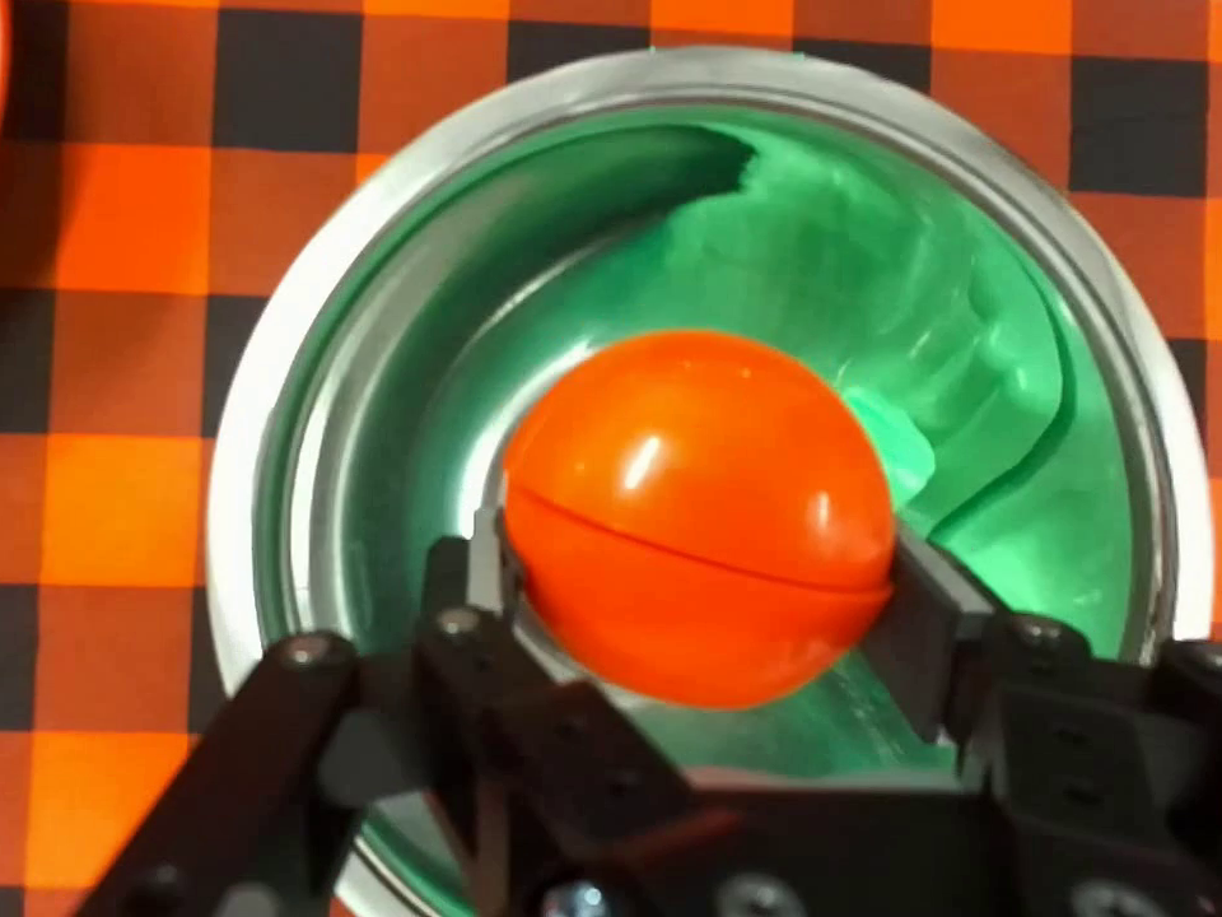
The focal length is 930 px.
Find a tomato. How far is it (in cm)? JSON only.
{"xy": [700, 511], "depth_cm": 14.1}
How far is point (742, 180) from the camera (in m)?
0.205
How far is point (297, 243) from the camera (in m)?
0.256
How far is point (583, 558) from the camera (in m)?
0.146
